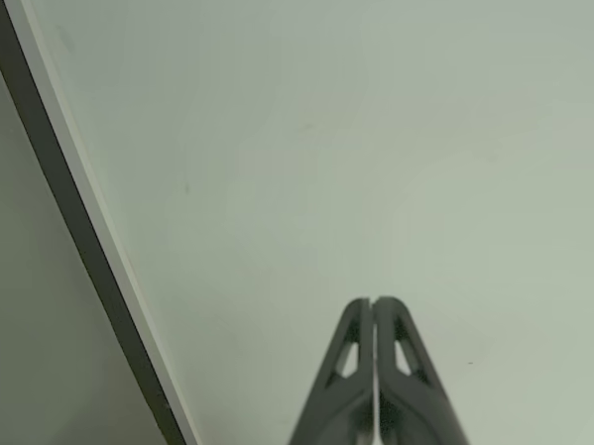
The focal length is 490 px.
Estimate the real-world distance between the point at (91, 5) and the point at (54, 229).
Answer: Around 314 millimetres.
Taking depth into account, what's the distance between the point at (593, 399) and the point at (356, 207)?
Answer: Around 545 millimetres.
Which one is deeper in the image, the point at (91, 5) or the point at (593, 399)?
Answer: The point at (593, 399).
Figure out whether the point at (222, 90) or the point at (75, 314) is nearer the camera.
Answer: The point at (222, 90).
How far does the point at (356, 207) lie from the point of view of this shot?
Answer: Around 677 millimetres.
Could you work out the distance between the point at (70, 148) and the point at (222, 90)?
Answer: Around 229 millimetres.
